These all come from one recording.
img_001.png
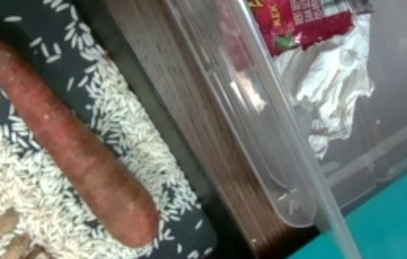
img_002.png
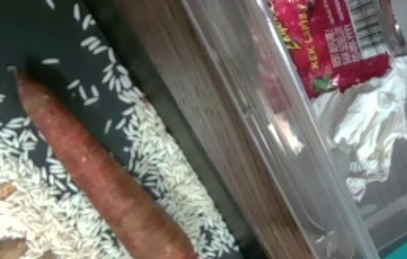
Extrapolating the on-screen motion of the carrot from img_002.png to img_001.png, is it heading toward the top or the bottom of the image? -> the top
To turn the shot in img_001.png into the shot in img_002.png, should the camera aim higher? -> yes
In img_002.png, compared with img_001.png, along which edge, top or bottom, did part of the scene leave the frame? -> bottom
